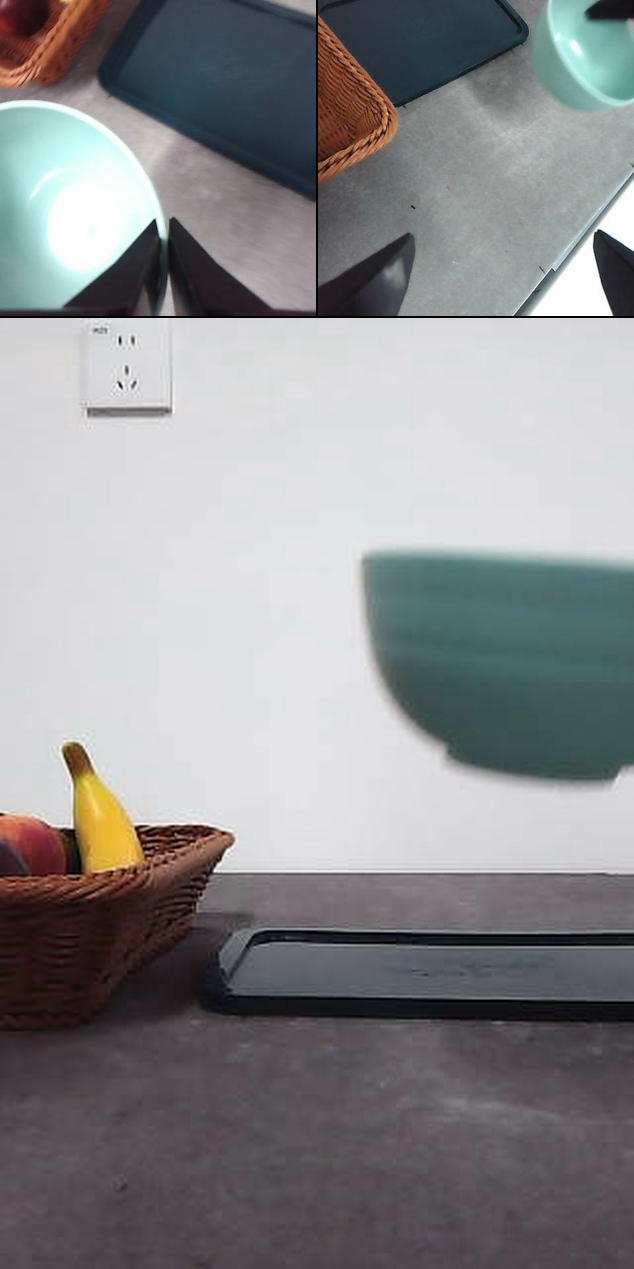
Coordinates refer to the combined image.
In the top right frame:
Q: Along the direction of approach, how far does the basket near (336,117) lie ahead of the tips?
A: approx. 21.8 centimeters
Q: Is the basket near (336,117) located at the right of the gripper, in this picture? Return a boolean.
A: false
